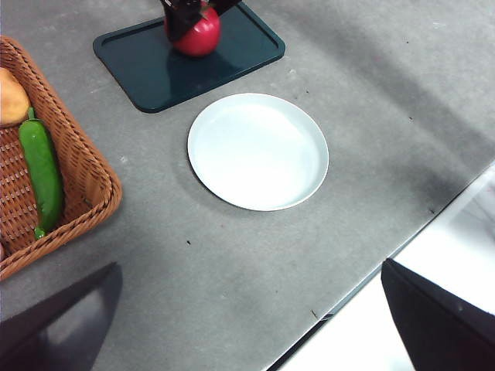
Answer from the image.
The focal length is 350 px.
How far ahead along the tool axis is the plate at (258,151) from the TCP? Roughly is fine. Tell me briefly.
0.35 metres more.
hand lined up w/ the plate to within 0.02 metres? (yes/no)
No
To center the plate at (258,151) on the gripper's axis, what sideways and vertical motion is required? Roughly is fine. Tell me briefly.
You'd move 0.01 metres right and 0.05 metres down.
